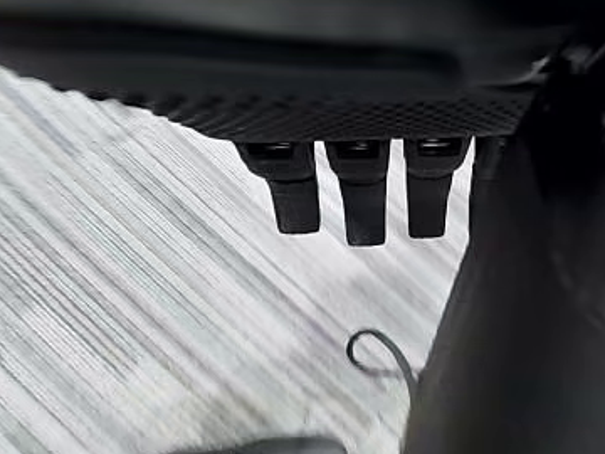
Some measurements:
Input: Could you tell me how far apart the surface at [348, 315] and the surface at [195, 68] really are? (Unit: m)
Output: Around 0.61 m
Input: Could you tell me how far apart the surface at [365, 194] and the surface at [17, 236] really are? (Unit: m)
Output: Around 0.65 m
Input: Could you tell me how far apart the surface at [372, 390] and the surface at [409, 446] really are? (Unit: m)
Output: Around 0.57 m
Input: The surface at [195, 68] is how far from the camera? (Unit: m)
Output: Around 0.06 m
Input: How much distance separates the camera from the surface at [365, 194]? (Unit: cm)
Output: Around 16 cm
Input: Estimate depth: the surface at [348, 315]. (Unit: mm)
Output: Around 655 mm
